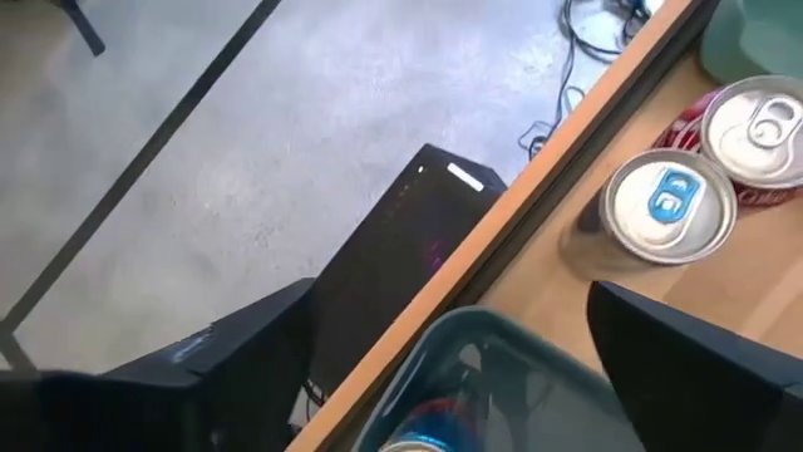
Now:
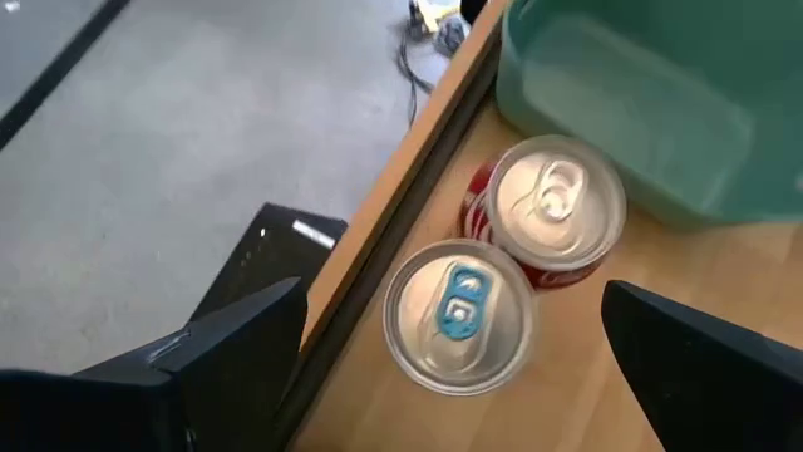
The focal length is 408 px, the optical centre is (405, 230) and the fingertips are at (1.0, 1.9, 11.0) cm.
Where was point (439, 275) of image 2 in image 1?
[653, 175]
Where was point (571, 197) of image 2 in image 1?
[786, 129]
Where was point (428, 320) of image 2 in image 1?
[641, 206]
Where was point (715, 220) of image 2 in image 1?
out of view
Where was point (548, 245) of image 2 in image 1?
[754, 167]
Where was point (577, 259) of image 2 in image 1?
[780, 182]
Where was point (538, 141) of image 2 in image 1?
[760, 80]
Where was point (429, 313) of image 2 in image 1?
[642, 201]
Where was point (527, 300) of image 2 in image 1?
[729, 203]
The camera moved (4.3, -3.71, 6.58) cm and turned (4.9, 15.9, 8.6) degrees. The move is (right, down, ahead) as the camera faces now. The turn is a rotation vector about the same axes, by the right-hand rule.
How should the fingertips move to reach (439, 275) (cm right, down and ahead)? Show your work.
Same point in image 1: (653, 175)
Lens distortion: small
Corrected for the turn = (653, 175) rotated by (-4.9, -15.9, -8.6) degrees = (509, 190)
Parallax in y = 190 - 275 = -85 px
Pixels from centre = 190 - 230 = -40 px
Depth = (focal length · move down - pixels from centre · move ahead) / parallax = (408 · (-3.71) - (-40) · 6.58) / (-85) = (-1513.68 - (-263.2)) / (-85) = -1250.48 / (-85) = 14.7 cm
Right of the camera = (x - centre x) · depth / focal length = (439 - 405) · 14.7 / 408 = 1.2 cm
Down from the camera = (y - centre y) · depth / focal length = (275 - 230) · 14.7 / 408 = 1.6 cm
From the fingertips = (right, down, depth) - fingertips = (1.2, 1.6, 14.7) - (1.0, 1.9, 11.0) = (0.2, -0.3, 3.7) cm
Between the fingers? no
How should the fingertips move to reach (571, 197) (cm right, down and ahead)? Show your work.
Same point in image 1: (786, 129)
Lens distortion: small
Corrected for the turn = (786, 129) rotated by (-4.9, -15.9, -8.6) degrees = (597, 142)
Parallax in y = 142 - 197 = -55 px
Pixels from centre = 142 - 230 = -88 px
Depth = (focal length · move down - pixels from centre · move ahead) / parallax = (408 · (-3.71) - (-88) · 6.58) / (-55) = (-1513.68 - (-579.04)) / (-55) = -934.64 / (-55) = 17.0 cm
Right of the camera = (x - centre x) · depth / focal length = (571 - 405) · 17.0 / 408 = 6.9 cm
Down from the camera = (y - centre y) · depth / focal length = (197 - 230) · 17.0 / 408 = -1.4 cm
From the fingertips = (right, down, depth) - fingertips = (6.9, -1.4, 17.0) - (1.0, 1.9, 11.0) = (5.9, -3.3, 6.0) cm
Between the fingers? no
